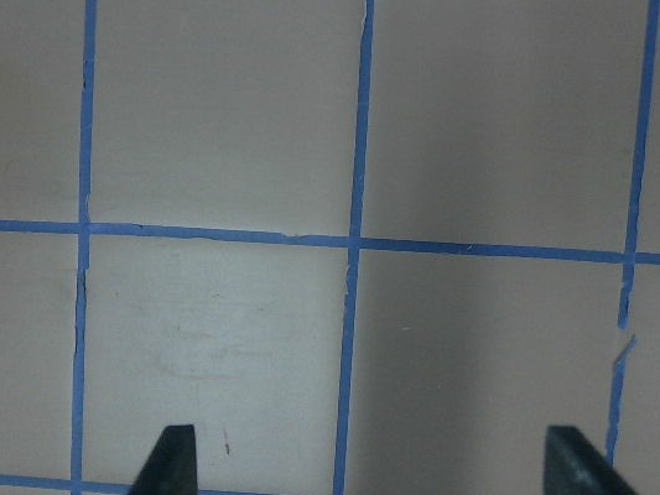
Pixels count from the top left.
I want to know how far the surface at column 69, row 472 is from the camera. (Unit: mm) 525 millimeters.
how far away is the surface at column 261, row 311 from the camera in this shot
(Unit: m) 0.511 meters.
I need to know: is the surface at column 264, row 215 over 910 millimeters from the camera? Nope.
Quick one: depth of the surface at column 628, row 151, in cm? 49.7 centimeters.
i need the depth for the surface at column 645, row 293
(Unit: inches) 20.0 inches.
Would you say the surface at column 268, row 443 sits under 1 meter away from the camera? Yep.
